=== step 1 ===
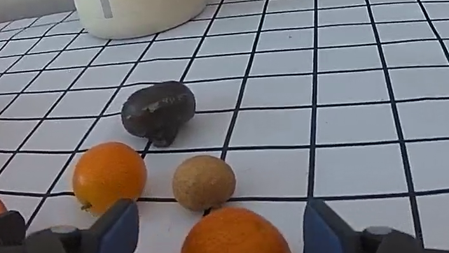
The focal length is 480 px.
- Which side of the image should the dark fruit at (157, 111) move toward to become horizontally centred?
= right
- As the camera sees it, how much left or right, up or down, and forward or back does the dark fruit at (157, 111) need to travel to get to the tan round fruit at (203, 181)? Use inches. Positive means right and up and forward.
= 1.0, -1.1, -1.9
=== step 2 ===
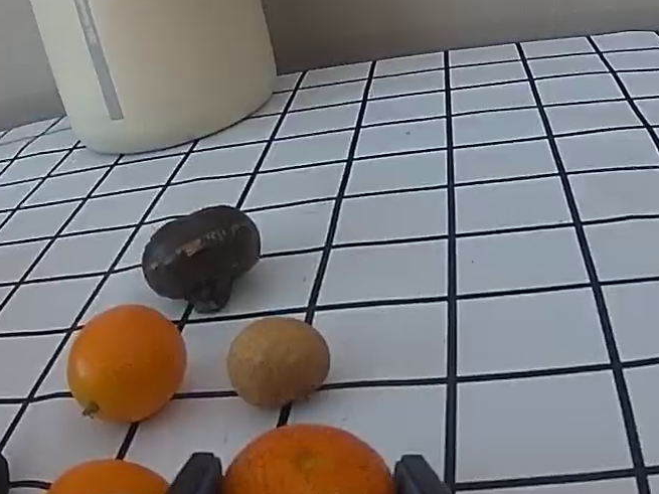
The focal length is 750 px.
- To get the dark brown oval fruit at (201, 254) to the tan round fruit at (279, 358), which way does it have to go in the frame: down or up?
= down
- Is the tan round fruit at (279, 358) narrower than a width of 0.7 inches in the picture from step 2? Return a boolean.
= false
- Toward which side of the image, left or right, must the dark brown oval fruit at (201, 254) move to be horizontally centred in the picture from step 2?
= right
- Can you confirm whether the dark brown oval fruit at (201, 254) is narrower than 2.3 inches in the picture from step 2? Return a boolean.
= true
